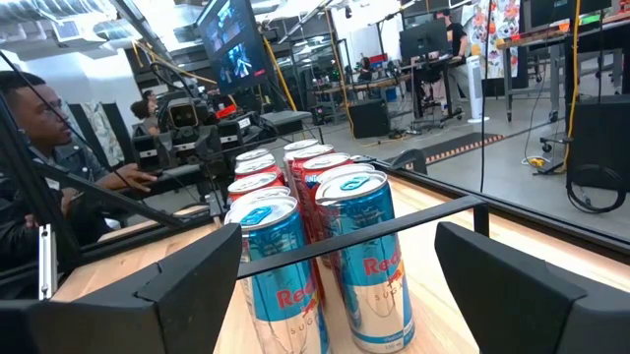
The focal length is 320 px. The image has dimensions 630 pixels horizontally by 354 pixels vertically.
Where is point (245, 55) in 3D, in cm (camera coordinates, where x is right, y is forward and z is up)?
(-25.0, 117.9, 46.1)

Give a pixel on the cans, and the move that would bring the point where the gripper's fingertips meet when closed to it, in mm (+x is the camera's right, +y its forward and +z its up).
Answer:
(369, 257), offset (29, 109, -35)

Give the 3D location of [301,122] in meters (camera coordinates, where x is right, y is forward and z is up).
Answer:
(-0.042, 1.201, 0.215)

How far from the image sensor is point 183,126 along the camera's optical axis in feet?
1.93

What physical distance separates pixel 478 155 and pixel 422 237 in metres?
3.03

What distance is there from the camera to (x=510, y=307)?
2.82 inches

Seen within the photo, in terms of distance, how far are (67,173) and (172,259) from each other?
744 millimetres

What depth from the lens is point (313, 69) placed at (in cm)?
527.0

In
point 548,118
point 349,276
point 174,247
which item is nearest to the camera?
point 349,276

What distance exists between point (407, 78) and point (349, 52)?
1.18 m

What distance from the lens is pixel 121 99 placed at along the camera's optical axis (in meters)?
5.05

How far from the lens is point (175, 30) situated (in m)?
4.83

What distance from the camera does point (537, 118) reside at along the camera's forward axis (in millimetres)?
3700

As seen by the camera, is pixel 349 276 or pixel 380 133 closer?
pixel 349 276

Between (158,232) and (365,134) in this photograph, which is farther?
(365,134)

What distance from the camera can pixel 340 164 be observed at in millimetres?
337

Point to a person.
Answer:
(39, 147)

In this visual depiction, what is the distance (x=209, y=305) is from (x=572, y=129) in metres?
2.52

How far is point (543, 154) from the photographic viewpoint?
2.72 metres
